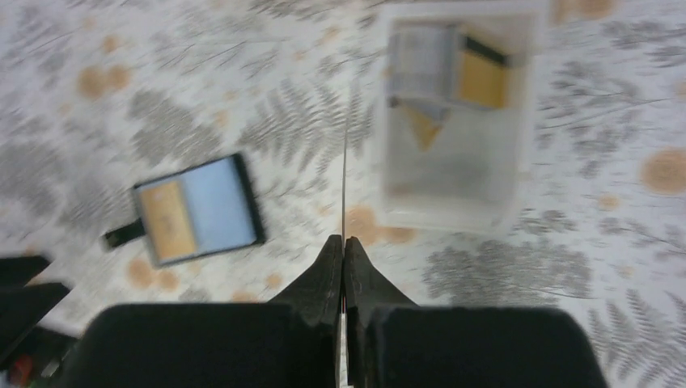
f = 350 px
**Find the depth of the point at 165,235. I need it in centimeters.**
41.0 cm

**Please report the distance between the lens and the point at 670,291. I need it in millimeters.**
314 mm

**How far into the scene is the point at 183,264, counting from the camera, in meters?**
0.422 m

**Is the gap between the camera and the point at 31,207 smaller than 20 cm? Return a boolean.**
False

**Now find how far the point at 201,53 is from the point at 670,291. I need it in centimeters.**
51.6 cm

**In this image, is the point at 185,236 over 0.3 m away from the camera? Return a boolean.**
True

